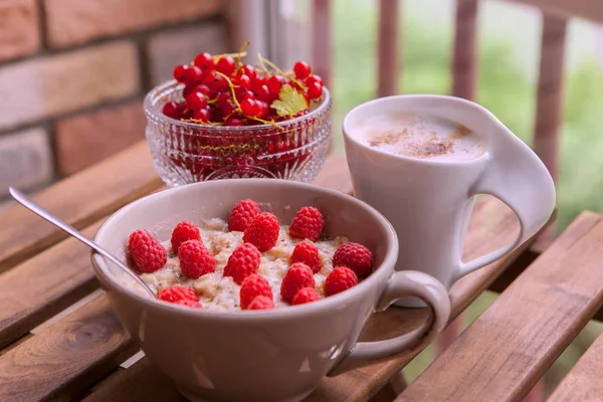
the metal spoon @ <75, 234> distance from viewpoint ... 26 in
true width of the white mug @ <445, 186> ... 5 in
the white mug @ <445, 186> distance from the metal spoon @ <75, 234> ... 8 in
